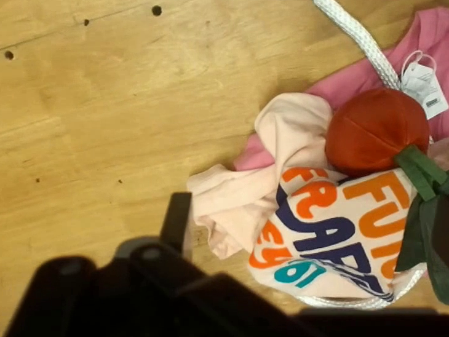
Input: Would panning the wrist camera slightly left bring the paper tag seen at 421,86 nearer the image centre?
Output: No
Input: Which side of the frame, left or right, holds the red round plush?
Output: Right
